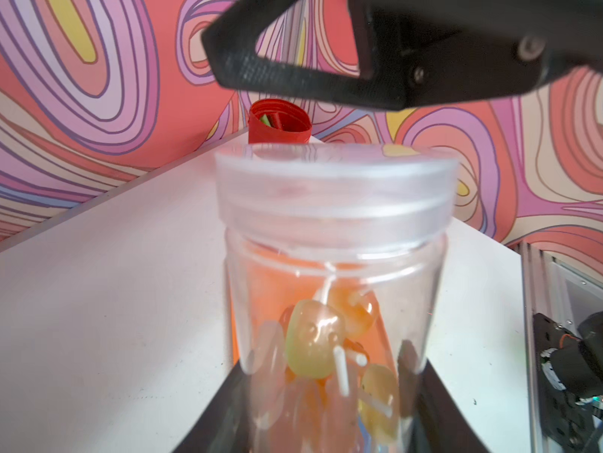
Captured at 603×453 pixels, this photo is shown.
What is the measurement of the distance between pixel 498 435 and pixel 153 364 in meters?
0.439

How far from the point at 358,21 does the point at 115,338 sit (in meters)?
0.379

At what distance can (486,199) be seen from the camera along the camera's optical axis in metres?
0.596

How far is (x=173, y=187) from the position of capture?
0.484 m

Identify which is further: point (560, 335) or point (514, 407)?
point (560, 335)

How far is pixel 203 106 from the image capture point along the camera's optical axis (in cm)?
55.4

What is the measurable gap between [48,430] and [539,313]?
711 mm

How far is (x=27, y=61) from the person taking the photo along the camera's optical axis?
0.320m

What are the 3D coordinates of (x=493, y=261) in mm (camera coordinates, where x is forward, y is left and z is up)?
(525, -415, -71)

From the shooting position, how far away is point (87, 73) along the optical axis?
0.371 metres

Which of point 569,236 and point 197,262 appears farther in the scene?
point 569,236

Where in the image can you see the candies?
[314,341]

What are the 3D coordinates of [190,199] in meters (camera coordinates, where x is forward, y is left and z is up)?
(0.472, 0.201, 0.046)

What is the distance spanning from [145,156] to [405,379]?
562mm

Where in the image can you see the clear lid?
(336,188)

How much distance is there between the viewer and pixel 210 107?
56.8 centimetres

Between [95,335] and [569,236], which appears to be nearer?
[95,335]

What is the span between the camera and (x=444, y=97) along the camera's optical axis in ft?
0.338

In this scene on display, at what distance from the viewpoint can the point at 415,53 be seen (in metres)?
0.103
